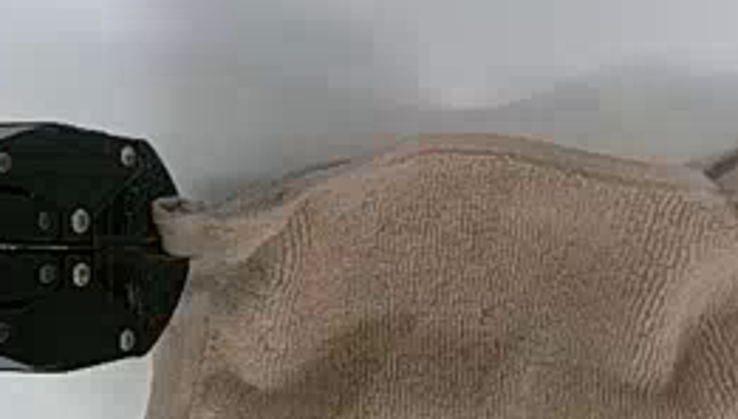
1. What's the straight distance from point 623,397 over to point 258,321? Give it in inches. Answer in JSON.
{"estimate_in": 5.2}
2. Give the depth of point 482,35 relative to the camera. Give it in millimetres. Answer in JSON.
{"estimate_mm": 201}
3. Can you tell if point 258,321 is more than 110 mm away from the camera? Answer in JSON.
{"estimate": true}
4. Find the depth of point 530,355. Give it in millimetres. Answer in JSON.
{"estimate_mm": 216}
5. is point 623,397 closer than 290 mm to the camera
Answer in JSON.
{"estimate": true}
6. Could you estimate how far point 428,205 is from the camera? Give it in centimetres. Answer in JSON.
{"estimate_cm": 21.2}
